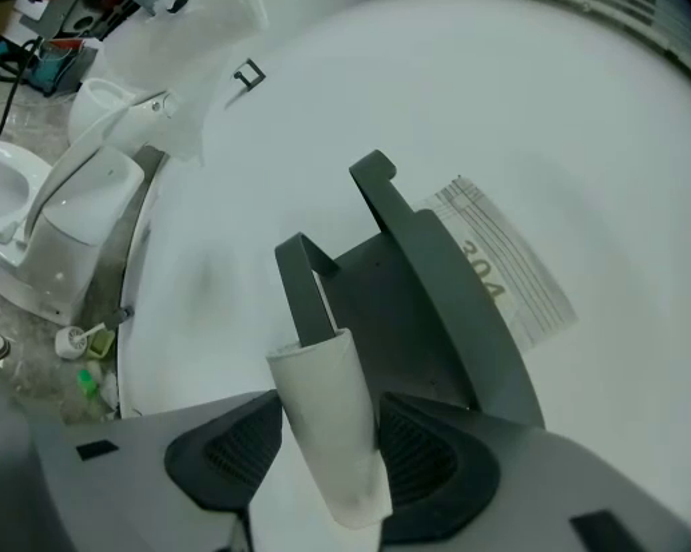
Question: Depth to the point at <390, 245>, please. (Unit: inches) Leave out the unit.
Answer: 7.4

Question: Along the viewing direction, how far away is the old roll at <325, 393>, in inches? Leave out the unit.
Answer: 3.2

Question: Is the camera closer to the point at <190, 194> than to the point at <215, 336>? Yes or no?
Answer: No.

